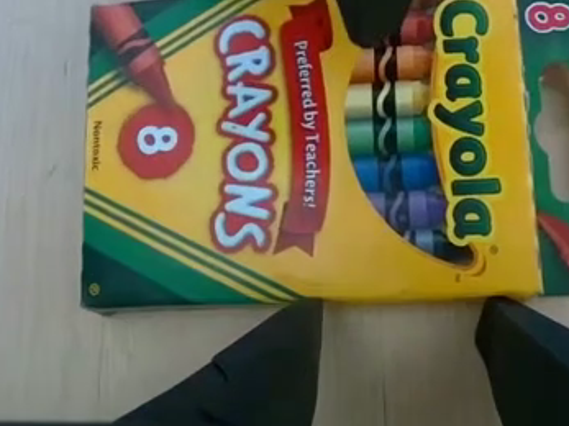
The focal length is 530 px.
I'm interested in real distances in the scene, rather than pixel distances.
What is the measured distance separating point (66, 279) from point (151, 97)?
0.05 meters

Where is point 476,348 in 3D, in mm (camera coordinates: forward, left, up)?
(102, -39, -27)

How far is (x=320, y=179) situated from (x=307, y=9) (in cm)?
3.7

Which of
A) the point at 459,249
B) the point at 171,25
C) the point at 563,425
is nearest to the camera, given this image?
the point at 563,425

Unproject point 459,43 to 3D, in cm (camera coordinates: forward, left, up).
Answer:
(10.2, -3.5, 3.3)

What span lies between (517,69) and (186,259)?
7.5 centimetres

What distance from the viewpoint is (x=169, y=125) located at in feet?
0.38

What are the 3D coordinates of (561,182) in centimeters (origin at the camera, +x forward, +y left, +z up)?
(10.1, -5.6, 0.6)

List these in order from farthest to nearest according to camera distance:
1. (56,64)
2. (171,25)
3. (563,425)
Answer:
(56,64), (171,25), (563,425)

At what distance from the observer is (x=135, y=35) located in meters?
0.12

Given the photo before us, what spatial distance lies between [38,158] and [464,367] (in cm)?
11.6

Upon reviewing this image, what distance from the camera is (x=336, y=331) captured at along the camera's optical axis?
11.1cm

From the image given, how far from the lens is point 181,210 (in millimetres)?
111

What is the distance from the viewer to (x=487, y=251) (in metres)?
0.10

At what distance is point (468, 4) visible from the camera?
10.3cm

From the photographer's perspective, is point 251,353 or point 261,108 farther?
point 261,108

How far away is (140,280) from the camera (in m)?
0.11

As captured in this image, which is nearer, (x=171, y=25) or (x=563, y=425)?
(x=563, y=425)

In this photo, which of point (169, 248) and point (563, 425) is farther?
point (169, 248)

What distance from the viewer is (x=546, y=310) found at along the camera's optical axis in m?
0.10

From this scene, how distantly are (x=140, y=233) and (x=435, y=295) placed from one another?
60 millimetres

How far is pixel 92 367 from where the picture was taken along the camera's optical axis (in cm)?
12.4
